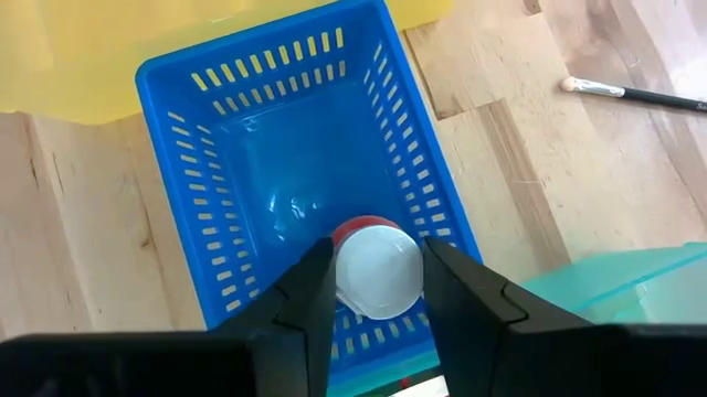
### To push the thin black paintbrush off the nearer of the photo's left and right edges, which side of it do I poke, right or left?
left

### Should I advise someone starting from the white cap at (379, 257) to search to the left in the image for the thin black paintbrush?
no

